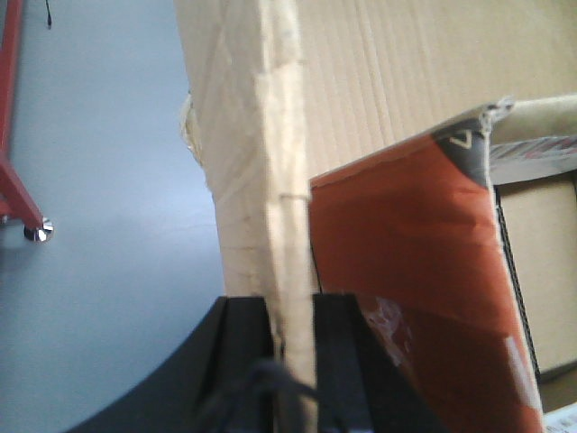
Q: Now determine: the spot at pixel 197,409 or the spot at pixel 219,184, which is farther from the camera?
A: spot at pixel 219,184
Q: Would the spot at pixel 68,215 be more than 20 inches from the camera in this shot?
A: Yes.
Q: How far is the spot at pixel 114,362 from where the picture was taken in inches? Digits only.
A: 42.1
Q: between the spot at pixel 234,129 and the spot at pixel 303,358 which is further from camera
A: spot at pixel 234,129
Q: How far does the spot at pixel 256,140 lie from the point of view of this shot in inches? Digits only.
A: 4.0
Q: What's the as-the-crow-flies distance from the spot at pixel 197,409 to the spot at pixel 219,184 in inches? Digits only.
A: 4.3
